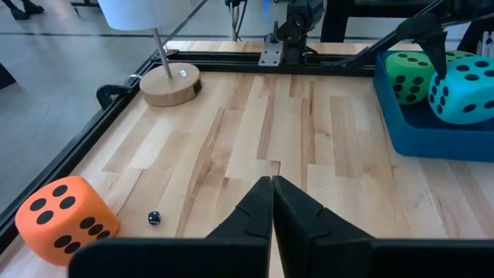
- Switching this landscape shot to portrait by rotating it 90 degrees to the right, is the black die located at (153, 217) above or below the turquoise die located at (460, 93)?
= above
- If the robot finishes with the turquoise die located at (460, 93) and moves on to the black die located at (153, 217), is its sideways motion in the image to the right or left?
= left
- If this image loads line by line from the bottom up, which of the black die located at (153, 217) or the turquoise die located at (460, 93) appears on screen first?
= the black die
